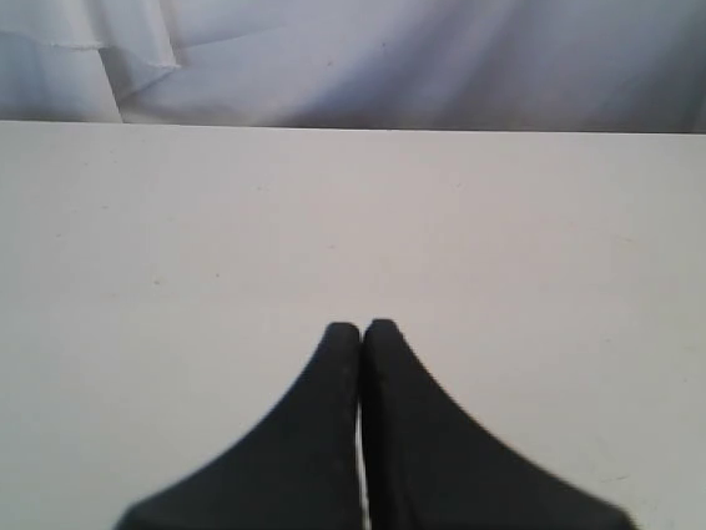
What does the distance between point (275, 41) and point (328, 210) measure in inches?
14.14

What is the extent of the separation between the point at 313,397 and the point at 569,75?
0.85m

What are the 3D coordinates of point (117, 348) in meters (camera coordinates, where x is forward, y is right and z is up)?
(0.395, -0.148, -0.052)

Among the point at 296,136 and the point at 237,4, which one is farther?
the point at 237,4

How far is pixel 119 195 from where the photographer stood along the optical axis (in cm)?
55.7

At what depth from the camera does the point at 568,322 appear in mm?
416

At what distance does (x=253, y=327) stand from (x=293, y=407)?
334 millimetres

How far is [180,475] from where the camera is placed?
1.054 feet

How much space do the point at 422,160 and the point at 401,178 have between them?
0.164 ft

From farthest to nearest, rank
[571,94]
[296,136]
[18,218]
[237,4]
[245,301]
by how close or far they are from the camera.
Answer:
[571,94], [237,4], [296,136], [18,218], [245,301]

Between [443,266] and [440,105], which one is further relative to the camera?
[440,105]

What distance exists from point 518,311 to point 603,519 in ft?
1.25

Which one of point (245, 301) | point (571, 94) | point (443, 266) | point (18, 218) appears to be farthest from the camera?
point (571, 94)

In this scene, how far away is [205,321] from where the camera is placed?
41.6 centimetres

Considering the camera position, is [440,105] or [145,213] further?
[440,105]

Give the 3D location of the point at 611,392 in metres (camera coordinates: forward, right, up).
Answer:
(0.367, 0.152, -0.074)

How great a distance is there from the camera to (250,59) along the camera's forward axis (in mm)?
802

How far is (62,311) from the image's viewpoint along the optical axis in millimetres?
424

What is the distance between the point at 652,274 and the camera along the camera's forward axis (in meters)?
0.46

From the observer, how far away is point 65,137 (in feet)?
2.16

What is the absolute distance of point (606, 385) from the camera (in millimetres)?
371

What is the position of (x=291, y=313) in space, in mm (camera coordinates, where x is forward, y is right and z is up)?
(423, -42, -33)

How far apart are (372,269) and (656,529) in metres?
0.24
